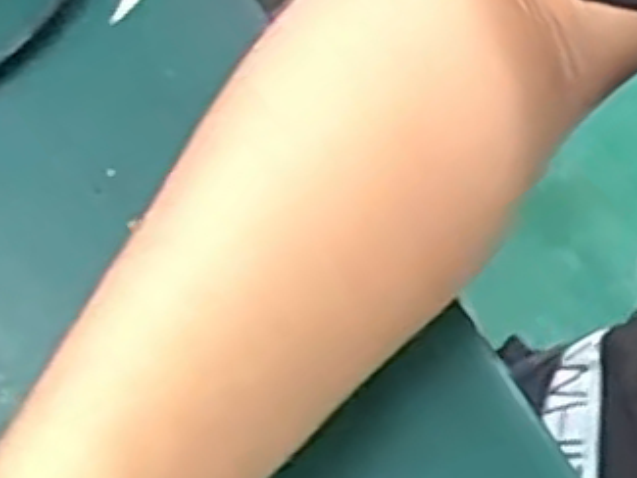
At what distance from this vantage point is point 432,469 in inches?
12.38

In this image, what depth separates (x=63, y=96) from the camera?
1.279 ft

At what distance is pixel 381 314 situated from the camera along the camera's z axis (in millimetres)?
308

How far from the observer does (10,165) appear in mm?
375

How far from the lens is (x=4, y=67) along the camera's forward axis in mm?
396

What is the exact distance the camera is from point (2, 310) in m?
0.353

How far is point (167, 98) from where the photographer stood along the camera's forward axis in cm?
39.8

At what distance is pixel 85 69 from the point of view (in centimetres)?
39.7

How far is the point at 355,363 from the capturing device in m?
0.304
